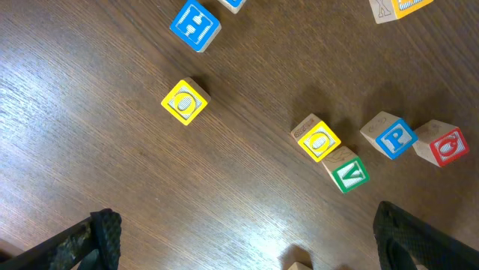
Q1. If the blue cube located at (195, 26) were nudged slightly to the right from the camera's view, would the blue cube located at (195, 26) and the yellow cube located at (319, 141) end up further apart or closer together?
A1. closer together

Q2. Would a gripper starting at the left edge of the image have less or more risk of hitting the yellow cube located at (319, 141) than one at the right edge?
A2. less

